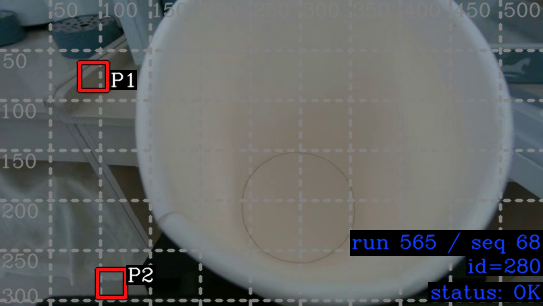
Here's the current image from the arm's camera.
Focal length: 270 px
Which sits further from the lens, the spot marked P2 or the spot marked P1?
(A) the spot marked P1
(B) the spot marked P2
(B) the spot marked P2
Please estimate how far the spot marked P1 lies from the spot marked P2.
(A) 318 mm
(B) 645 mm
(B) 645 mm
